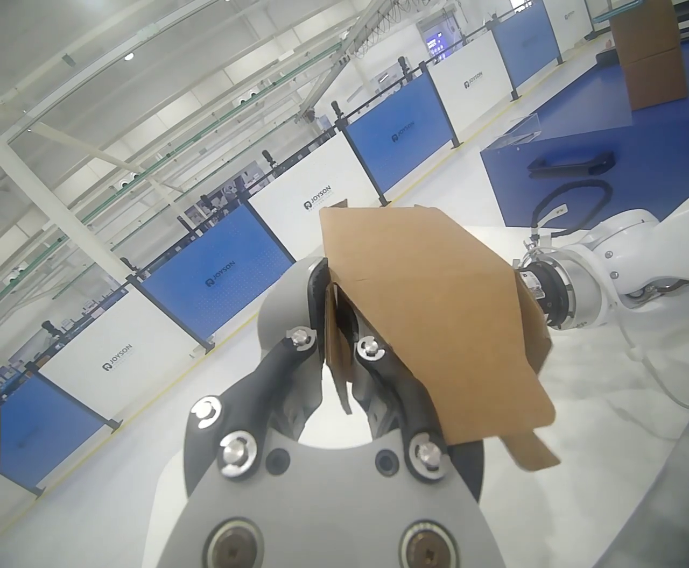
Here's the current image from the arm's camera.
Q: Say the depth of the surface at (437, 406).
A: Around 7.5 cm.
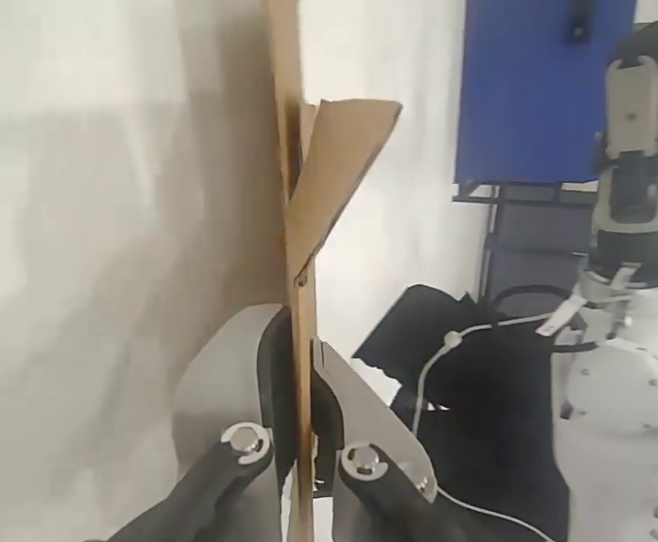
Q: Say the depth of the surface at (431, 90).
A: Around 40.6 cm.
